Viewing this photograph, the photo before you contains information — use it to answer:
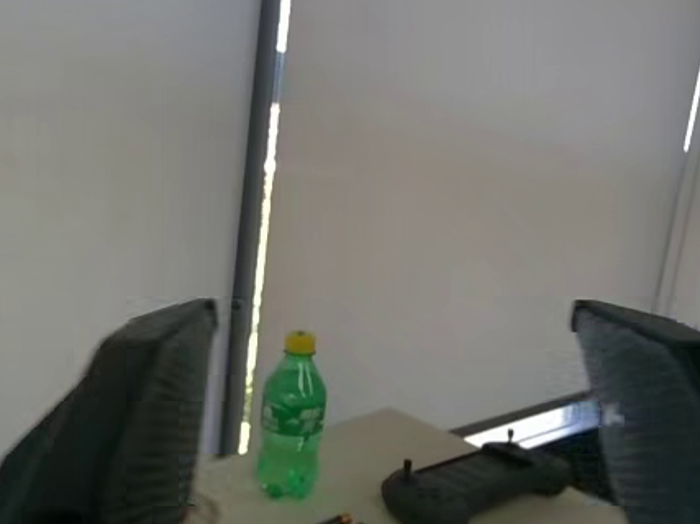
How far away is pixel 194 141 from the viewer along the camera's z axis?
2.837 ft

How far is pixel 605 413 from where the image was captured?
0.312 ft

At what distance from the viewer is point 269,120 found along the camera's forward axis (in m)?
0.94

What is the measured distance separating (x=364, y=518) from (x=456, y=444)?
0.23 metres

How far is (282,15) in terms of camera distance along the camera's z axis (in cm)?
90.8

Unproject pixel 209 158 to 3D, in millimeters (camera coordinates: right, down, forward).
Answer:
(-191, -141, 883)

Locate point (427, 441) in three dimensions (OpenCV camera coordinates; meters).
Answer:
(0.097, 0.228, 0.826)

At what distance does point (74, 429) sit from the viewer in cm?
6.6

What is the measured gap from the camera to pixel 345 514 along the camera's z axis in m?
0.61

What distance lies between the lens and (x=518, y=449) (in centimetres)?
76.1

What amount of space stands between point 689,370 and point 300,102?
945 mm

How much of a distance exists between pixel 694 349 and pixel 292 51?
934mm

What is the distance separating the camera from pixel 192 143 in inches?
33.96

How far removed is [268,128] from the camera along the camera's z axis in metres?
0.94

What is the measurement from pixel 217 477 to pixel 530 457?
13.83 inches

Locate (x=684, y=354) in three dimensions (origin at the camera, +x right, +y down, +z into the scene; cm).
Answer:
(3.9, 1.1, 7.6)

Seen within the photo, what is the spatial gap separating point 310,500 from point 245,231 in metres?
0.43

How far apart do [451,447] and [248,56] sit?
1.921 ft
